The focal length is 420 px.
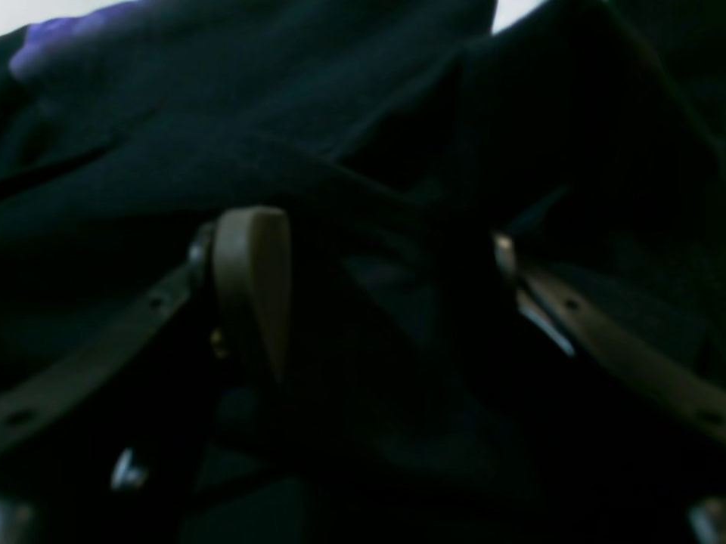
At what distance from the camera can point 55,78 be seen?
0.500ft

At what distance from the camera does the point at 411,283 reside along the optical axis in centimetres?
11.5

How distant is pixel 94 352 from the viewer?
0.217 ft

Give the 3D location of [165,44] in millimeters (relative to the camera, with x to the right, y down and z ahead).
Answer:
(-72, -83, 151)

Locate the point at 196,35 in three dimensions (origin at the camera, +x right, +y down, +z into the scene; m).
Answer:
(-0.061, -0.087, 0.152)

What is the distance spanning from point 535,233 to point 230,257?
8.1 centimetres

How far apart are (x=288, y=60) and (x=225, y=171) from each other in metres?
0.048

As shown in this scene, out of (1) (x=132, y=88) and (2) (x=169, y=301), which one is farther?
(1) (x=132, y=88)

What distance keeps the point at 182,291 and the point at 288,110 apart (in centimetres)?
7.9

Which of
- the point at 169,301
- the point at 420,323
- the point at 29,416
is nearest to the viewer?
the point at 29,416

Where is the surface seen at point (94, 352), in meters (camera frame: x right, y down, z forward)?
(-0.043, 0.013, 0.066)

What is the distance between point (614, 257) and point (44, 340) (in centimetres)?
16.3

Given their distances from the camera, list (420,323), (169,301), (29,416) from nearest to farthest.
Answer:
(29,416)
(169,301)
(420,323)

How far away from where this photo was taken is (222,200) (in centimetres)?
12.4

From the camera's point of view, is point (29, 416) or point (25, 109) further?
point (25, 109)

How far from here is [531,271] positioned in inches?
3.40

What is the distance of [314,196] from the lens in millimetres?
120

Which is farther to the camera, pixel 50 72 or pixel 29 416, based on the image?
pixel 50 72

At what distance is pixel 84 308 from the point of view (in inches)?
4.89

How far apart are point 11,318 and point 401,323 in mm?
116

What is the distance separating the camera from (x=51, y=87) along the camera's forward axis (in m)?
0.152

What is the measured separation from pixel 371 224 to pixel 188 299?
0.055 metres

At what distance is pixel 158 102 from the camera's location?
0.146 metres
